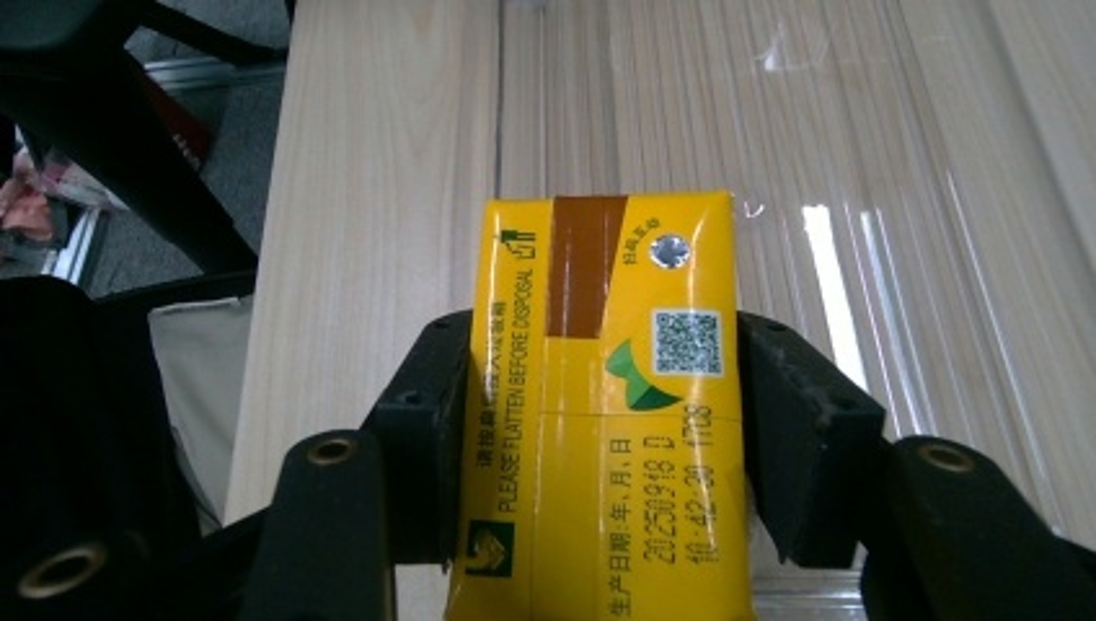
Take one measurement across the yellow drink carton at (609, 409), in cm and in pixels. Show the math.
Physical span ≈ 3.2 cm
Edges: (466, 415), (740, 405)
Span in the image = sqrt((740 - 466)^2 + (415 - 405)^2) = 274 px
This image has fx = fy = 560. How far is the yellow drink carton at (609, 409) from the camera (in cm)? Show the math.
Distance from the camera = focal length * physical span / span in the image = 560 * 3.2 / 274 = 6.5 cm
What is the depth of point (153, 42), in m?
1.248
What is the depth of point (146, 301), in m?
0.448
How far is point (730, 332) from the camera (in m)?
0.068
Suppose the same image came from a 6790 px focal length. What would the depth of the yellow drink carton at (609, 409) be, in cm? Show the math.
Distance from the camera = focal length * physical span / span in the image = 6790 * 3.2 / 274 = 79.3 cm
